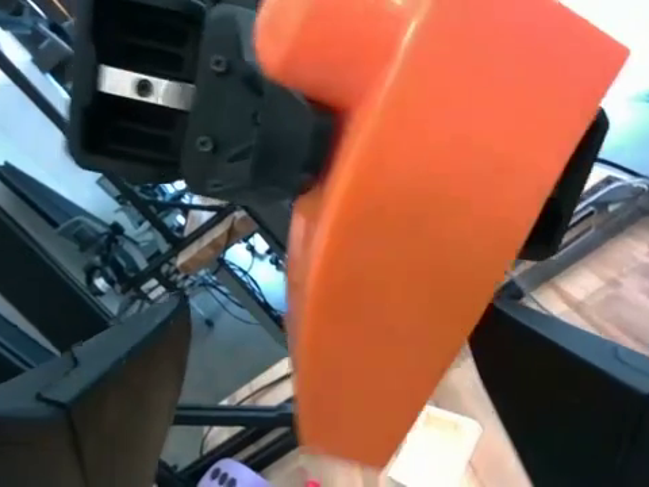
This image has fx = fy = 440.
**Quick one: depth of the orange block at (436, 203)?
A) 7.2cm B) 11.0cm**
A) 7.2cm

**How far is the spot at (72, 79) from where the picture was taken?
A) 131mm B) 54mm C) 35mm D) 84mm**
A) 131mm

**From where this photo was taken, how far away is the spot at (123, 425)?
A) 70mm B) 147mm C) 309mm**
A) 70mm

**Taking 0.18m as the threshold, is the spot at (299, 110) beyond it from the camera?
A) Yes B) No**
B) No

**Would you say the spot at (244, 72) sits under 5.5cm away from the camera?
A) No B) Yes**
A) No

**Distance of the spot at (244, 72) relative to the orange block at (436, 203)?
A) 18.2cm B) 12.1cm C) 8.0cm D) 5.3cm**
C) 8.0cm

